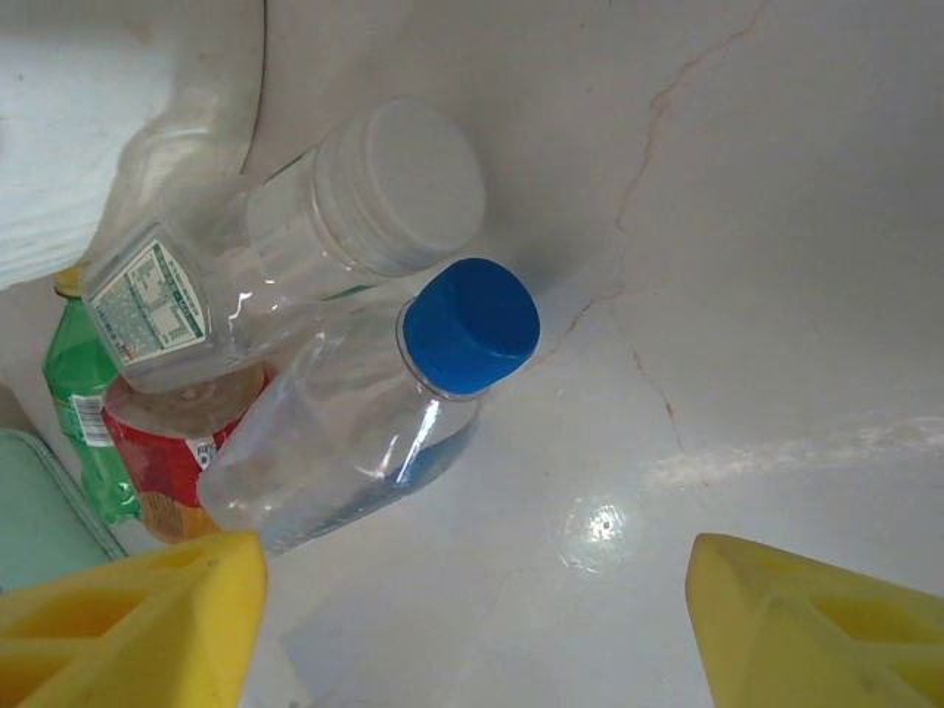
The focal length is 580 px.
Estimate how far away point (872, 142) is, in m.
0.106
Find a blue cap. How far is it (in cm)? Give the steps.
Position in the image: (469, 325)
Edges: (418, 366), (524, 286)
Apparent size = √((524 - 418)² + (366 - 286)²) = 133 px
True size ≈ 3.3 cm
Distance from the camera = focal length × true size / apparent size = 580 × 3.3 / 133 = 14.4 cm
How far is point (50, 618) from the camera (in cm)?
6.8
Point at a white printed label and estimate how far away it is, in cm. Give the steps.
Position in the image: (149, 310)
Edges: (127, 266), (168, 351)
Apparent size = √((168 - 127)² + (351 - 266)²) = 94 px
True size ≈ 2.9 cm
Distance from the camera = focal length × true size / apparent size = 580 × 2.9 / 94 = 17.9 cm
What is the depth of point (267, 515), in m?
0.184
